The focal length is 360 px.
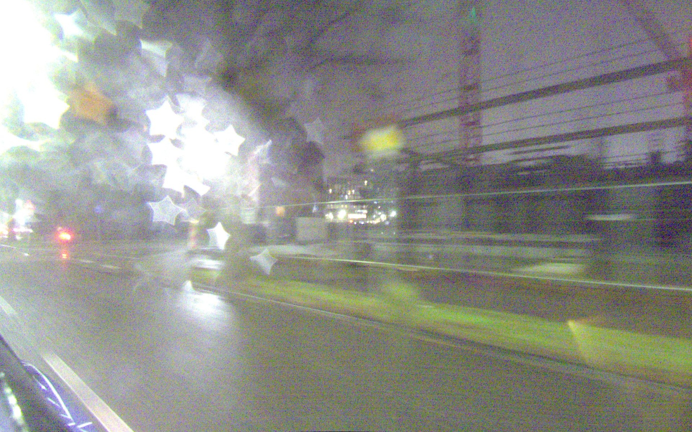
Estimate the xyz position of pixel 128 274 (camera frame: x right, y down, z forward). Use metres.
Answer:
(-6.63, 1.82, 11.23)

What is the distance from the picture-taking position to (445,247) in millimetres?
18949

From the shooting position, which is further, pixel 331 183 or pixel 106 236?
pixel 331 183

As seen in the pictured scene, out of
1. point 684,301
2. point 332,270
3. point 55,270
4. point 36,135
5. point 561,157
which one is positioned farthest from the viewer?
point 36,135

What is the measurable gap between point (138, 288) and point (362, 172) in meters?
23.1

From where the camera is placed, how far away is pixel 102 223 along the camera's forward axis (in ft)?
105

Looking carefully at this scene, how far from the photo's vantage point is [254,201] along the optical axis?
3636 cm

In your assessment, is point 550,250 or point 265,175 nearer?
point 550,250

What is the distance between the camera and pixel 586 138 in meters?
14.1

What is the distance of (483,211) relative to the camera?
59.0 ft

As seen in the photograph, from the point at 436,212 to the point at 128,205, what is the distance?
27.5 m

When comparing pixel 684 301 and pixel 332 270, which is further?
pixel 332 270

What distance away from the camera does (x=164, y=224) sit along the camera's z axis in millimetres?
39620

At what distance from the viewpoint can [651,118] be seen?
12818 millimetres

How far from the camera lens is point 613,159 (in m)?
13.3

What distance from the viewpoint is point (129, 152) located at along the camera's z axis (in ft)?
146

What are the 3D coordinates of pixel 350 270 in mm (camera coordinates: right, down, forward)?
(289, 1561, 10406)

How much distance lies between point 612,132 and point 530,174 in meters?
3.38

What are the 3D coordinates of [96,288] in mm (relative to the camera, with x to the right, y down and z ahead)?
(-5803, 1699, 8532)

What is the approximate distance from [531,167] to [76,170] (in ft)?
211

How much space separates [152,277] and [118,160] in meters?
40.4

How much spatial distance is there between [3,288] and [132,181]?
27178mm

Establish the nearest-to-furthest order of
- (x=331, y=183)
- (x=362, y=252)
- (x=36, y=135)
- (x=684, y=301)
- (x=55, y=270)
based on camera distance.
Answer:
(x=684, y=301) < (x=55, y=270) < (x=362, y=252) < (x=36, y=135) < (x=331, y=183)
